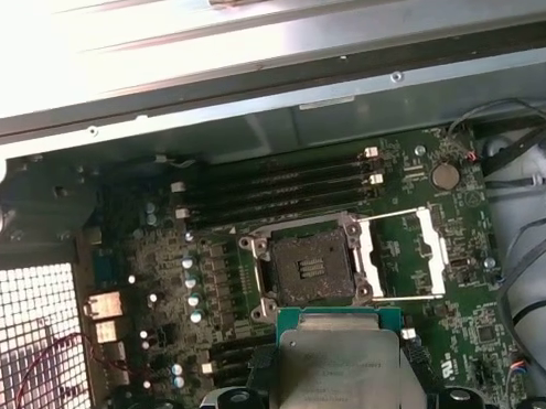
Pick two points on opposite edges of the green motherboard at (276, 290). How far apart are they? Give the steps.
Physical size ≈ 28.1 cm
Edge pixels: (130, 308), (497, 264)
Size in pixels = sqrt((497 - 130)^2 + (308 - 264)^2) = 370 px
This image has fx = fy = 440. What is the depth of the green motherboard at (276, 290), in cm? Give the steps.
Depth = focal length * physical size / size in pixels = 440 * 28.1 / 370 = 33.4 cm
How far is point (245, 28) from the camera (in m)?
0.377
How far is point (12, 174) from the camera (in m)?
0.218
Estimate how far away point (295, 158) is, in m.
0.341
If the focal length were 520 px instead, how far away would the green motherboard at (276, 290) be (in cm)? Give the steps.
Depth = focal length * physical size / size in pixels = 520 * 28.1 / 370 = 39.5 cm
